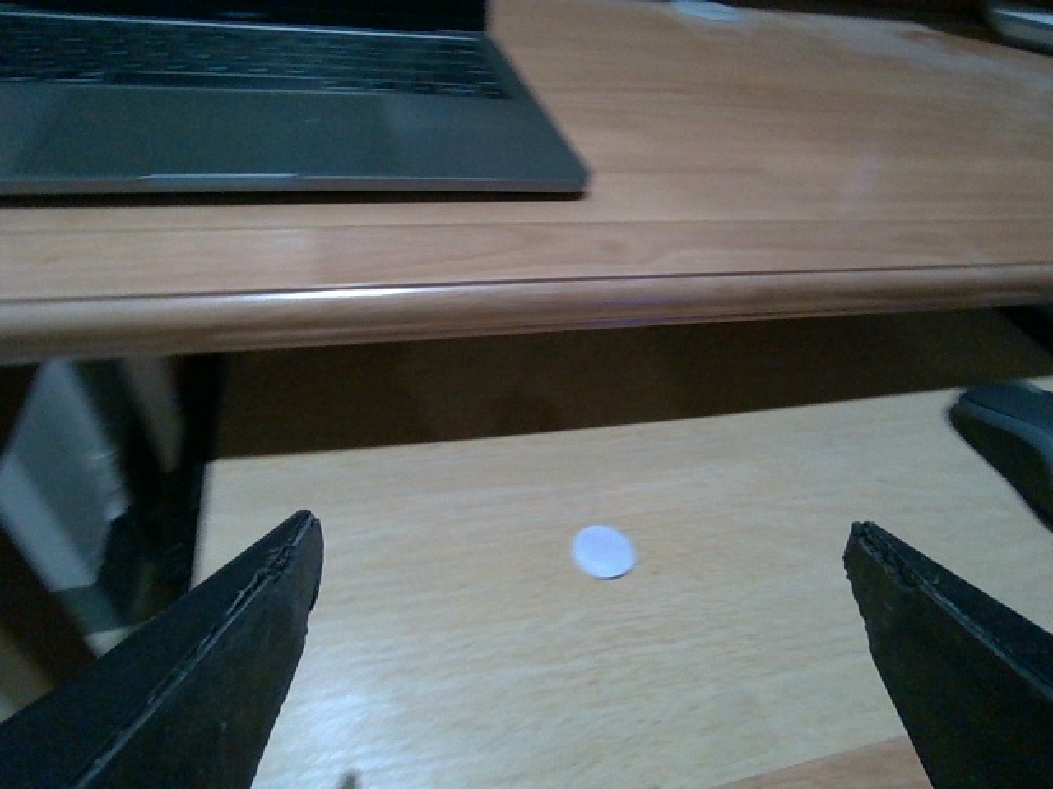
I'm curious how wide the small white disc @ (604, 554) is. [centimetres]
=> 2.6 cm.
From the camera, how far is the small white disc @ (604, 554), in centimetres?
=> 26.5 cm.
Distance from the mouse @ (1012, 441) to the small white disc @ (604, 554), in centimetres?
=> 22.5 cm.
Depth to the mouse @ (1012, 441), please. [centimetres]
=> 32.6 cm.
